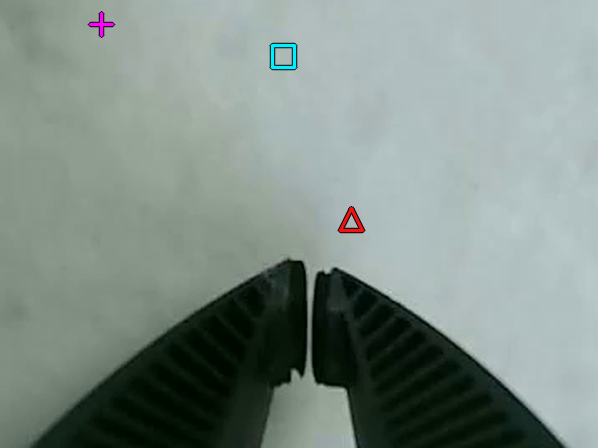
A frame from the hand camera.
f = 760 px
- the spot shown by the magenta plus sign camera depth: 14.9 centimeters
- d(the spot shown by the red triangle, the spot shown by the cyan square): 3.4 centimeters
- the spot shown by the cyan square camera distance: 14.5 centimeters
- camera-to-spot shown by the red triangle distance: 14.2 centimeters
